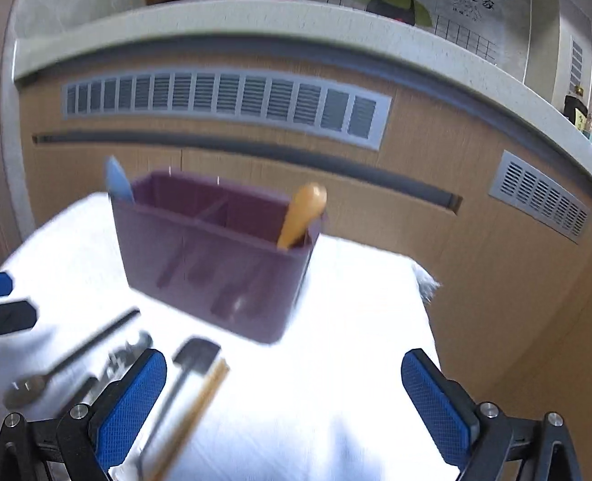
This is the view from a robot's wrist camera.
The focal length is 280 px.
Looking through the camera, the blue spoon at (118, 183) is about one hundred ninety-six millimetres away.
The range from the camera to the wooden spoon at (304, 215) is two hundred thirty-six millimetres.
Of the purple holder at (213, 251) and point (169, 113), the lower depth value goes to the purple holder at (213, 251).
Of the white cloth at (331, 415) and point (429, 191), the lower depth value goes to the white cloth at (331, 415).
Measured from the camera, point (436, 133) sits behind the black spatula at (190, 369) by one hundred forty-two millimetres.
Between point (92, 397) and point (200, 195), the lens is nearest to point (92, 397).
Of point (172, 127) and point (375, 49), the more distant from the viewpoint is point (172, 127).
